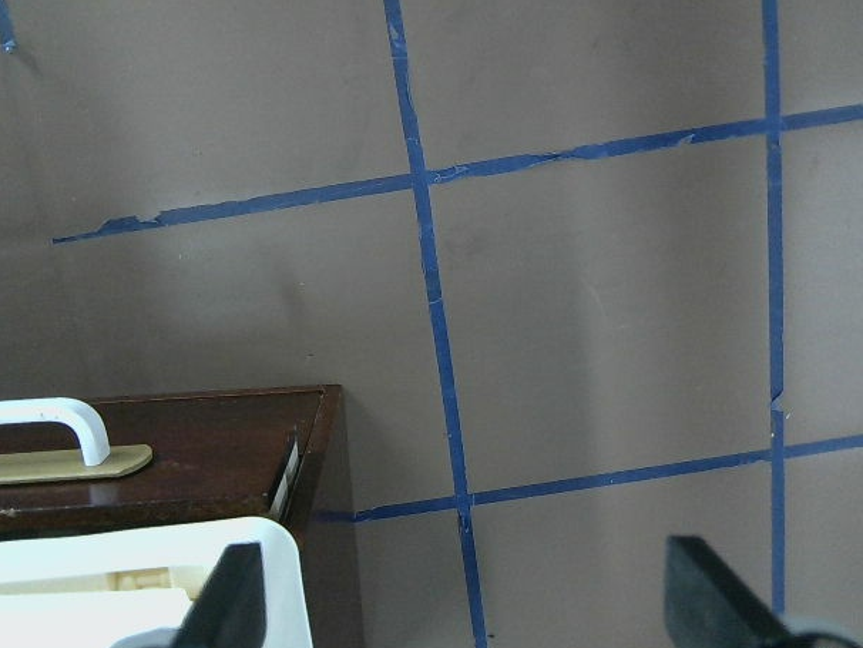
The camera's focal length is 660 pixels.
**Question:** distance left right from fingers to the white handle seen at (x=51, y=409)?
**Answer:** Around 0.197 m left.

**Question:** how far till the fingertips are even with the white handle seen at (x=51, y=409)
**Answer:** Around 0.179 m forward.

